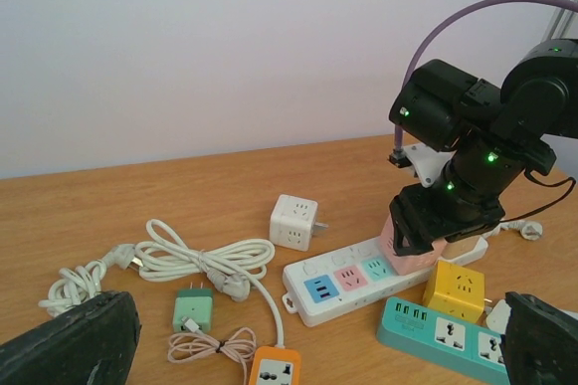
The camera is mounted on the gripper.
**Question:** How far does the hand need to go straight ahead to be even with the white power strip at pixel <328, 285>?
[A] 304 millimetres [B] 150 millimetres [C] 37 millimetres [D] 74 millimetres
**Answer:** [A] 304 millimetres

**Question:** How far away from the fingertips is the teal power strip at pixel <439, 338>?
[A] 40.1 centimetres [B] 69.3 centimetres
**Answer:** [A] 40.1 centimetres

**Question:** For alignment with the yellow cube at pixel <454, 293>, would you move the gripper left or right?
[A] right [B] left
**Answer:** [A] right

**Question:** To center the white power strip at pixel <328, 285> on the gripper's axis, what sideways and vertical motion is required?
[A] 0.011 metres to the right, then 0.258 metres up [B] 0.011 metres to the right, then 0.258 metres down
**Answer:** [B] 0.011 metres to the right, then 0.258 metres down

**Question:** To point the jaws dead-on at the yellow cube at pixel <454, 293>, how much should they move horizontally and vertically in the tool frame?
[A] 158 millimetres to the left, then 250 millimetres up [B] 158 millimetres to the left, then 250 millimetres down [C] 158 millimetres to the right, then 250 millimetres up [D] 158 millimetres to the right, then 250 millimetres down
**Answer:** [D] 158 millimetres to the right, then 250 millimetres down

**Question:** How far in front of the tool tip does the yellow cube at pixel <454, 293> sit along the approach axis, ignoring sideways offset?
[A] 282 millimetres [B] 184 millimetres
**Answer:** [A] 282 millimetres

